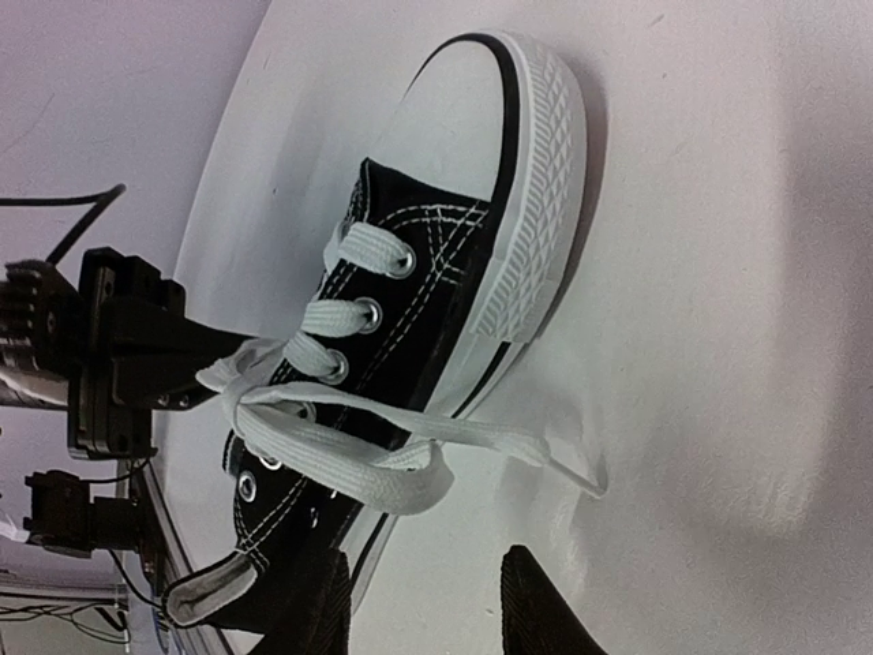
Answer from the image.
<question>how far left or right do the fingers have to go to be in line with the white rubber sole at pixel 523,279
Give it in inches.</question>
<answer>Right 0.9 in</answer>
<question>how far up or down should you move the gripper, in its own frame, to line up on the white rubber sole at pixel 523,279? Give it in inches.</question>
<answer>Up 1.9 in</answer>
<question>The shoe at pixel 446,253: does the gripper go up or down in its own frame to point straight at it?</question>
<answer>Up</answer>
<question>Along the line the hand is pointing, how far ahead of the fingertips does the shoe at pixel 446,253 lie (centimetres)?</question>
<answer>4.9 cm</answer>
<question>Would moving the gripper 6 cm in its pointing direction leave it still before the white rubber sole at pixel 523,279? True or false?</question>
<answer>False</answer>
